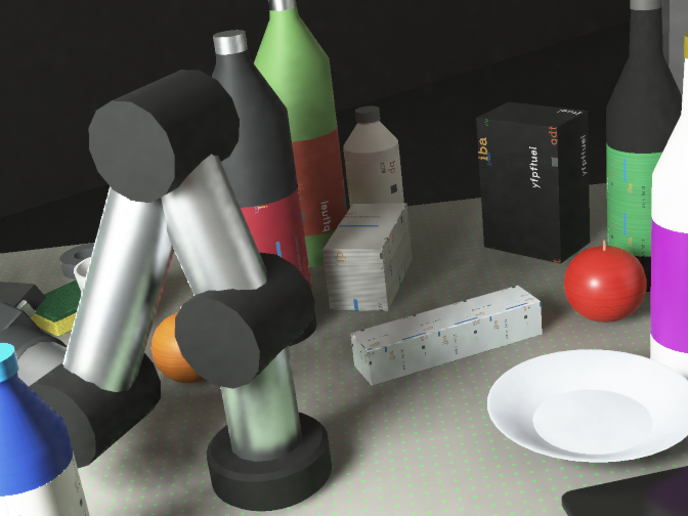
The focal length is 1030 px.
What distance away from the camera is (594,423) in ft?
2.81

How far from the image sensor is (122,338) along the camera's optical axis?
0.77 meters

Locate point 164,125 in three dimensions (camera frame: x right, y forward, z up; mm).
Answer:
(-121, 697, 89)

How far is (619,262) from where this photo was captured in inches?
38.74

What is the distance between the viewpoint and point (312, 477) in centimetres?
80.6

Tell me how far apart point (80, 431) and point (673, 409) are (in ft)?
1.55

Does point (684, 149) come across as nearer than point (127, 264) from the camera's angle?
No

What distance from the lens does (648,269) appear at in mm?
1058

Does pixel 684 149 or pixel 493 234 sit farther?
pixel 493 234

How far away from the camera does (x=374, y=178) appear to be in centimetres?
127.4

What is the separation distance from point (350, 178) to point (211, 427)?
46.2 cm

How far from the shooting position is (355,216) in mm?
1155

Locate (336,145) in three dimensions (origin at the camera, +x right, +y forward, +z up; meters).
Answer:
(-0.009, 1.187, 0.129)

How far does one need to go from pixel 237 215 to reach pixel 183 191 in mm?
45

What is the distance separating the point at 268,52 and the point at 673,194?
0.49m

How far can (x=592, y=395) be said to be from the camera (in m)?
0.90

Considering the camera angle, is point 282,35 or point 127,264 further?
point 282,35
